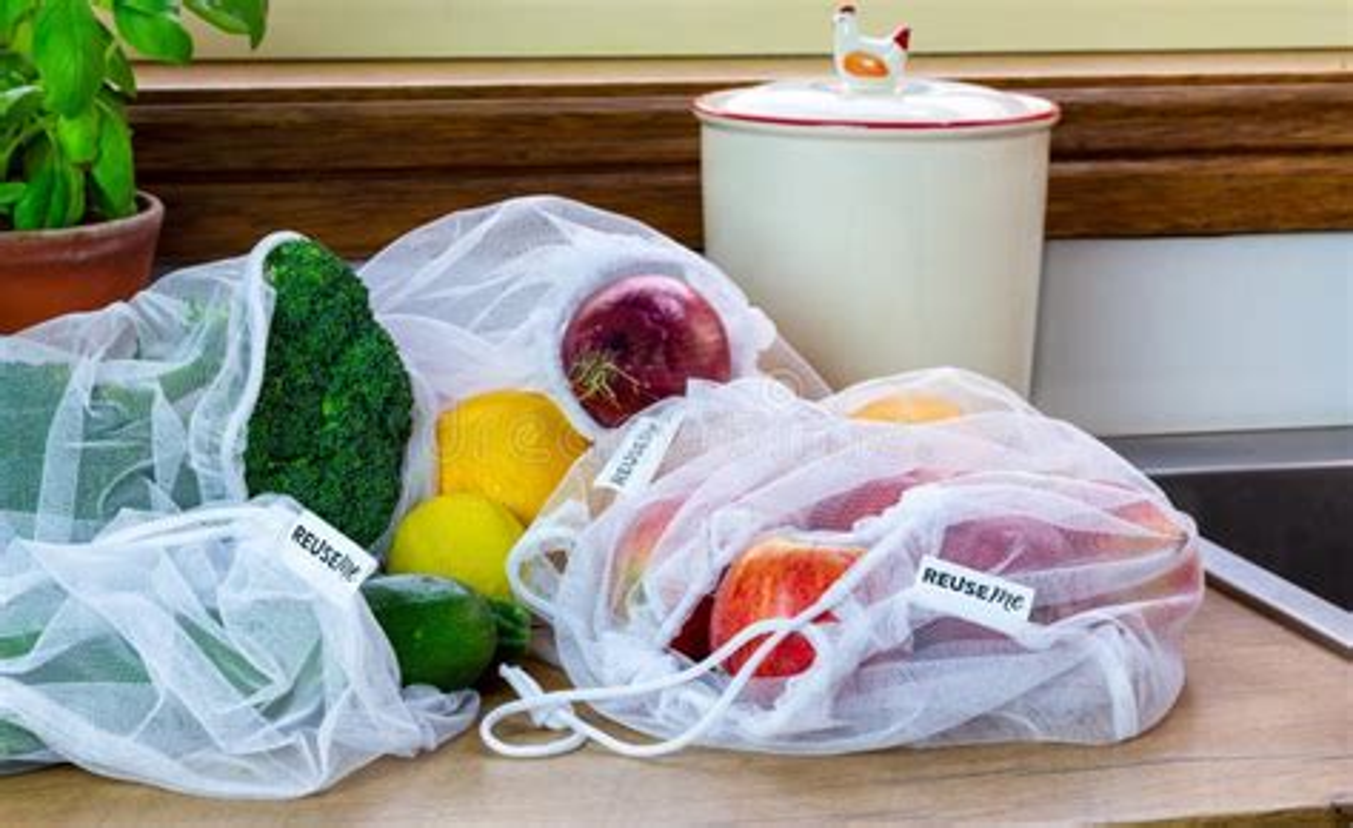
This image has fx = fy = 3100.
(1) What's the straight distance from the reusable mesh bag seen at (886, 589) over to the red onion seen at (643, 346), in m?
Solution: 0.23 metres
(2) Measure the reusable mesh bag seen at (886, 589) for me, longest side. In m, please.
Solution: 0.32 metres
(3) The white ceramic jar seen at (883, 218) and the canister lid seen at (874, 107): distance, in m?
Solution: 0.06 metres
